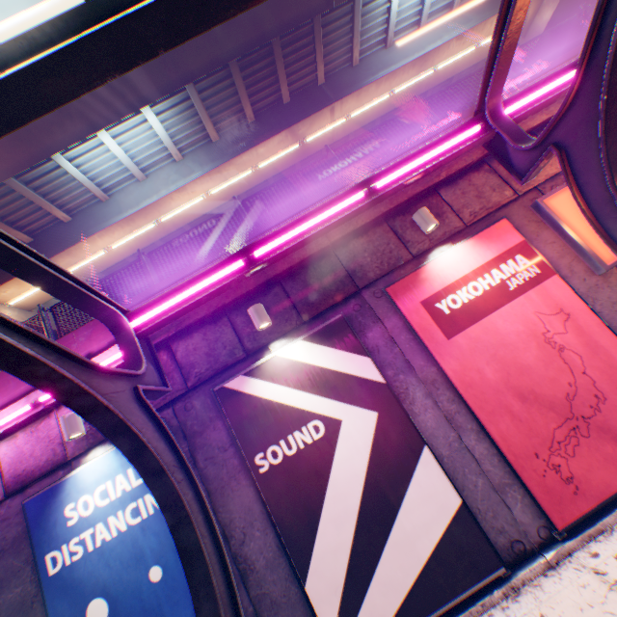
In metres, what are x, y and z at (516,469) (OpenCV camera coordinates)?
(3.10, 2.41, 4.61)

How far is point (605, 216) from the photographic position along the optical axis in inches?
176

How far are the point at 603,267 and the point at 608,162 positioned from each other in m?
1.94

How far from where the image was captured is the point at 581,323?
5.09 meters

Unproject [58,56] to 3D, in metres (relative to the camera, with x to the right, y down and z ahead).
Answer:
(-1.83, -1.85, 2.26)

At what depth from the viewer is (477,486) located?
4723 millimetres

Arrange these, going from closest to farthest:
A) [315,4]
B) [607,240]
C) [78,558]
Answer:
[607,240] < [78,558] < [315,4]

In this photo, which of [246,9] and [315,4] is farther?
[315,4]

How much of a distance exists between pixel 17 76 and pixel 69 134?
9.34m

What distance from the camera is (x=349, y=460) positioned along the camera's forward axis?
4.88m

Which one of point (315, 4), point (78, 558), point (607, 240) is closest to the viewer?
point (607, 240)

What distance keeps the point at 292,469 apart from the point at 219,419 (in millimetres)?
1520

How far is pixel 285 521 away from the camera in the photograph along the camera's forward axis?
4734mm

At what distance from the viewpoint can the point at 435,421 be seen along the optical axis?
5.04 meters

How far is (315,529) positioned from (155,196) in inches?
517

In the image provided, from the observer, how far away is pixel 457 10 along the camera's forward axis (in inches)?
549

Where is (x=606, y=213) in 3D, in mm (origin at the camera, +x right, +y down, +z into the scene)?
(4284, -1364, 4430)

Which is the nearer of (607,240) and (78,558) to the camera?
(607,240)

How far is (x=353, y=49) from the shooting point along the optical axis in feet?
42.6

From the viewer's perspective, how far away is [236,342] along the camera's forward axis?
5.73 metres

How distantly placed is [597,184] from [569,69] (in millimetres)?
2884

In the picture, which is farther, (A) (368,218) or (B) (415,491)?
(A) (368,218)

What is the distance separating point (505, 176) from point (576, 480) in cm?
537
